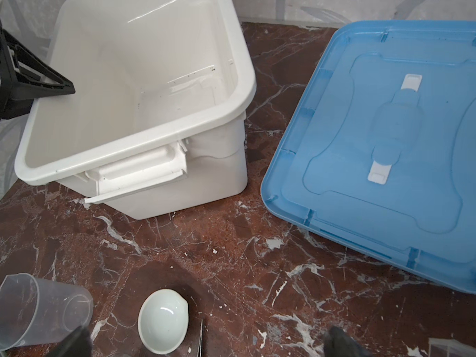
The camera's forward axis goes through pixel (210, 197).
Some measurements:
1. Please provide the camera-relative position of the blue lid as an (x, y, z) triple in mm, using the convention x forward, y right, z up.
290, 246, 76
